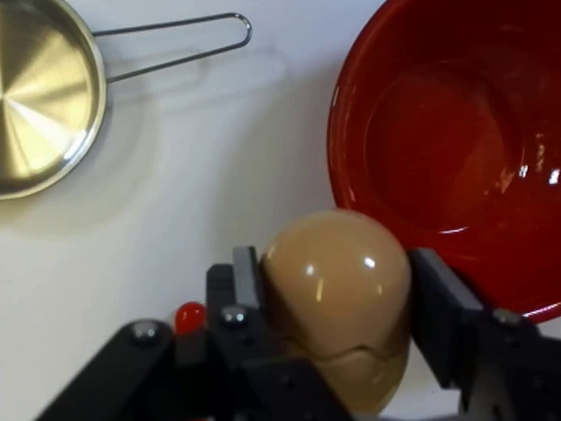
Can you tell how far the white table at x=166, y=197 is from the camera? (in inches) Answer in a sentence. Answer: The white table at x=166, y=197 sits about 11.5 inches away.
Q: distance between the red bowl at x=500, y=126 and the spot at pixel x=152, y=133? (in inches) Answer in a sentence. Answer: My estimate is 7.2 inches.
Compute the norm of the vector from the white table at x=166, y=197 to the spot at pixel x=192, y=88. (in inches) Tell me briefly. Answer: About 2.2 inches.
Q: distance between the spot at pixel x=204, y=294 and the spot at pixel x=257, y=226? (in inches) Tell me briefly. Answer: Approximately 1.8 inches.
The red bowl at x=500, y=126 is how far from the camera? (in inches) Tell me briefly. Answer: Looks like 12.6 inches.
